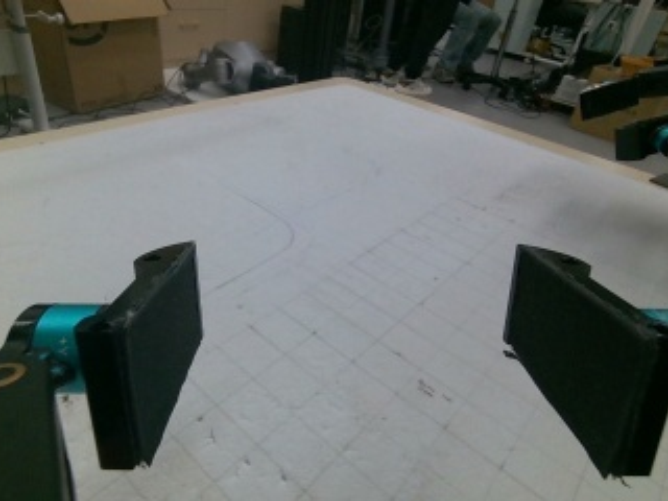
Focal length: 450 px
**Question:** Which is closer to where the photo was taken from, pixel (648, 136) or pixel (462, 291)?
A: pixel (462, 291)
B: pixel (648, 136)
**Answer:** A: pixel (462, 291)

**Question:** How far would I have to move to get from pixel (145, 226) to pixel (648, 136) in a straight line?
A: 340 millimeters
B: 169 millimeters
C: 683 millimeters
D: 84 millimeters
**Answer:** A: 340 millimeters

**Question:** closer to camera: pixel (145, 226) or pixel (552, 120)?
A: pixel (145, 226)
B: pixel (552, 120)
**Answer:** A: pixel (145, 226)

